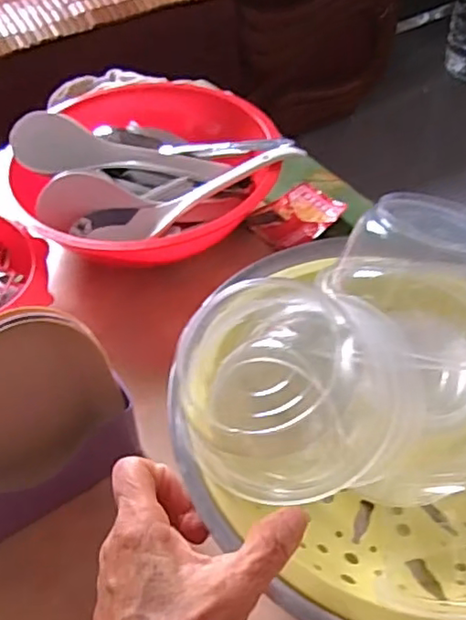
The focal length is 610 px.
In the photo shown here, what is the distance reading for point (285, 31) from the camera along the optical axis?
1407mm

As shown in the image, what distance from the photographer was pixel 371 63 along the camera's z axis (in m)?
1.553

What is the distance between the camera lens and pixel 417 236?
1.185 ft

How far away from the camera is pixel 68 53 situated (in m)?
1.127

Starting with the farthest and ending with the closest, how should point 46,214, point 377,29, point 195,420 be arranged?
point 377,29 > point 46,214 > point 195,420

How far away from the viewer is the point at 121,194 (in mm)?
549

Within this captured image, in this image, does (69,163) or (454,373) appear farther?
(69,163)

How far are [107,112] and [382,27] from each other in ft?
3.605

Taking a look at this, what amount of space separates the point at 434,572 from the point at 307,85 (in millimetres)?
1343

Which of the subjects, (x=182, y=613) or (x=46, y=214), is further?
(x=46, y=214)

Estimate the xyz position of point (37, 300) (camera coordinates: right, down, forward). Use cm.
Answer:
(-15.8, -0.7, 48.9)

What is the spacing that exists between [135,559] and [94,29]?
1092 millimetres

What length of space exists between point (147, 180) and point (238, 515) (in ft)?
1.279

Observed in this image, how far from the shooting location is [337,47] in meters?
1.496

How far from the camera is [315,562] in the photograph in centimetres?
33.5

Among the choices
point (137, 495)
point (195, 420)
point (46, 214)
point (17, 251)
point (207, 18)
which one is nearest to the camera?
point (137, 495)

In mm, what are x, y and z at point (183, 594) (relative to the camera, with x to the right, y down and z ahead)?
(-21, 118, 247)

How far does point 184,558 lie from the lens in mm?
263

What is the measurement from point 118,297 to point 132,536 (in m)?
0.331

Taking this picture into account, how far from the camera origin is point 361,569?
0.347 metres

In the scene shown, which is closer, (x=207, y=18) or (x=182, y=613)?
(x=182, y=613)

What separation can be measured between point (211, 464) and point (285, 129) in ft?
4.370

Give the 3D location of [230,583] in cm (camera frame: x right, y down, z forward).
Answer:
(-0.1, 11.3, 24.6)
